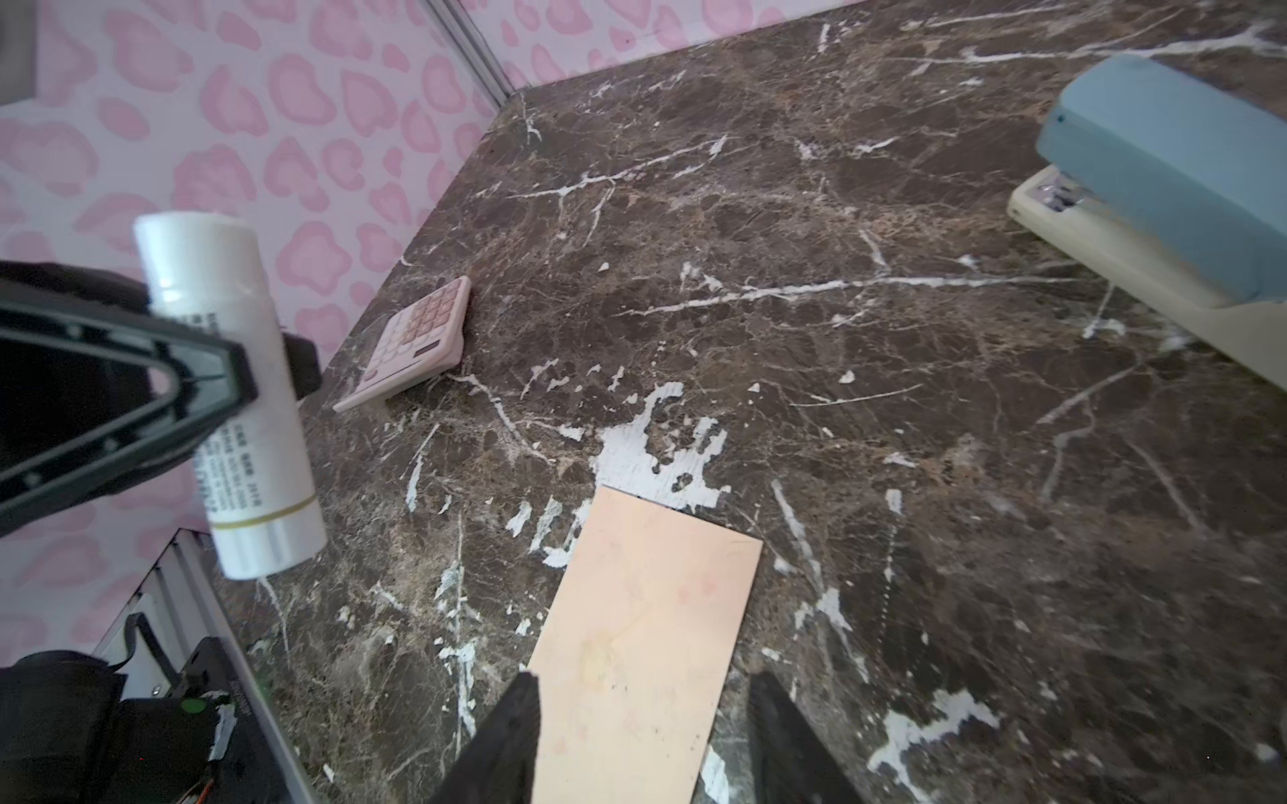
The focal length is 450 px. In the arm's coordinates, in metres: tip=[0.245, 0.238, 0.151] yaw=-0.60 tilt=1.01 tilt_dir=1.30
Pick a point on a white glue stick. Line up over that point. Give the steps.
White glue stick: at (271, 449)
Spot straight below the gripper: (778, 650)
Error right in the picture ≈ -0.092 m
Error up in the picture ≈ 0.048 m
Picture right, in the arm's axes = (cos(yaw), sin(yaw)) = (cos(-0.60), sin(-0.60)) = (0.825, -0.565)
Picture up, in the arm's axes = (-sin(yaw), cos(yaw)) = (0.565, 0.825)
Move = error right × picture right + error up × picture up = -0.092 × (0.825, -0.565) + 0.048 × (0.565, 0.825) = (-0.049, 0.092) m
New position = tip + move = (0.245, 0.238) + (-0.049, 0.092) = (0.196, 0.330) m
Distance to move = √((-0.049)² + 0.092²) = 0.104 m
Already lined up (within 0.02 m)? 0.104 ≥ 0.02, so no
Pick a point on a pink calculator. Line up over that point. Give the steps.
Pink calculator: at (411, 340)
Spot straight below the gripper: (778, 650)
Error right in the picture ≈ -0.320 m
Error up in the picture ≈ 0.257 m
Picture right, in the arm's axes = (cos(yaw), sin(yaw)) = (cos(-0.60), sin(-0.60)) = (0.825, -0.565)
Picture up, in the arm's axes = (-sin(yaw), cos(yaw)) = (0.565, 0.825)
Move = error right × picture right + error up × picture up = -0.320 × (0.825, -0.565) + 0.257 × (0.565, 0.825) = (-0.119, 0.393) m
New position = tip + move = (0.245, 0.238) + (-0.119, 0.393) = (0.126, 0.631) m
Distance to move = √((-0.119)² + 0.393²) = 0.411 m
Already lined up (within 0.02 m)? 0.411 ≥ 0.02, so no
